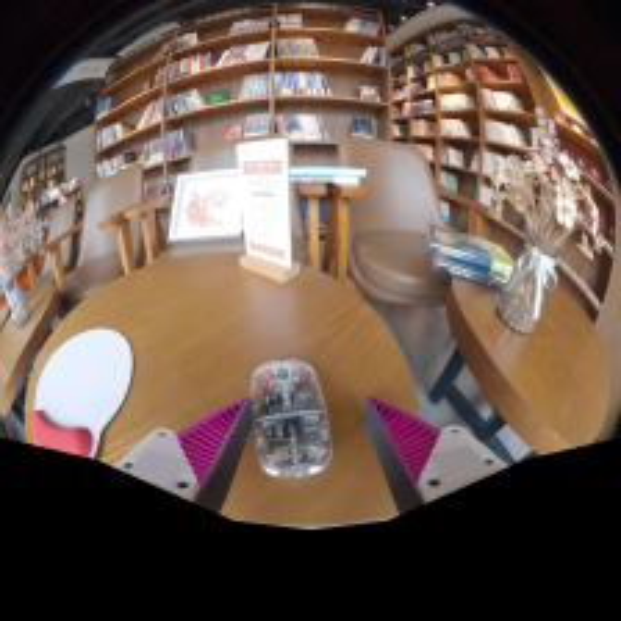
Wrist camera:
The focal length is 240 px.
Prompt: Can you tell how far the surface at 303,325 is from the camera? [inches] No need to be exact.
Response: 12 inches from the camera.

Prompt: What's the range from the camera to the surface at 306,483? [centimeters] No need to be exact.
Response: It's 15 centimeters away.

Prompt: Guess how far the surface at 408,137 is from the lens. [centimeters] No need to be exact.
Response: About 262 centimeters.

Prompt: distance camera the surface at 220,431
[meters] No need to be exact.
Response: Roughly 0.11 meters.

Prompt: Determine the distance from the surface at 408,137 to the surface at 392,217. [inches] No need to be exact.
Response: I get 115 inches.

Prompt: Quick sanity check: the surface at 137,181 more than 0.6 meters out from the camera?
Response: Yes.

